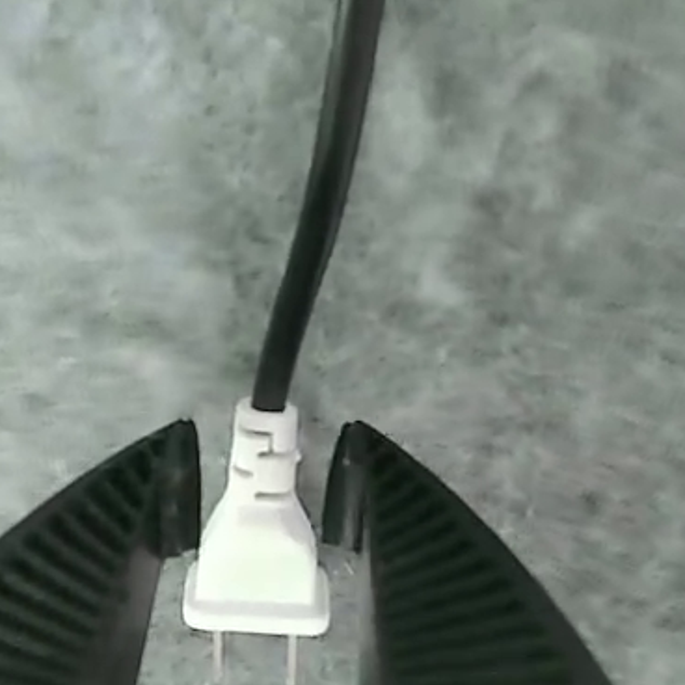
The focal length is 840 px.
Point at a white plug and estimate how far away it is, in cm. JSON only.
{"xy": [257, 577], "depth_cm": 12.5}
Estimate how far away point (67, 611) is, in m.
0.091
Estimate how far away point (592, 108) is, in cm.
12.1
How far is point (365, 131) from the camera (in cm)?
12.2
